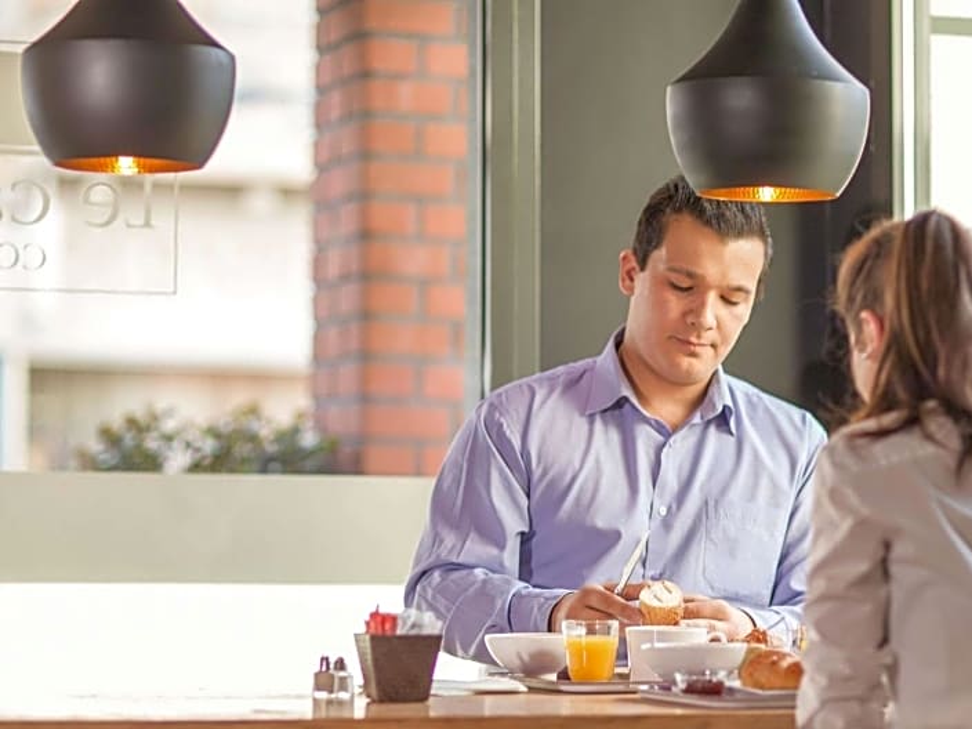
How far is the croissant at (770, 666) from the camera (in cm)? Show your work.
Edges: (738, 670), (802, 669)
Real span ~ 7.7 cm
Span in the image = sqrt((802 - 738)**2 + (670 - 669)**2) = 64 px
Focal length ~ 3400 px
Distance from the camera = focal length * real span / span in the image = 3400 * 7.7 / 64 = 409.1 cm
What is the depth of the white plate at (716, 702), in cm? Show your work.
Edges: (636, 698), (795, 698)
Real span ~ 18.8 cm
Span in the image = 795 - 636 = 159 px
Distance from the camera = focal length * real span / span in the image = 3400 * 18.8 / 159 = 402.0 cm
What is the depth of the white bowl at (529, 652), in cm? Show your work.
Edges: (488, 652), (565, 652)
Real span ~ 10.1 cm
Span in the image = 565 - 488 = 77 px
Distance from the camera = focal length * real span / span in the image = 3400 * 10.1 / 77 = 446.0 cm
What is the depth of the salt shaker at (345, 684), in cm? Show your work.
Edges: (342, 656), (345, 707)
Real span ~ 5.9 cm
Span in the image = sqrt((345 - 342)**2 + (707 - 656)**2) = 51 px
Distance from the camera = focal length * real span / span in the image = 3400 * 5.9 / 51 = 393.3 cm
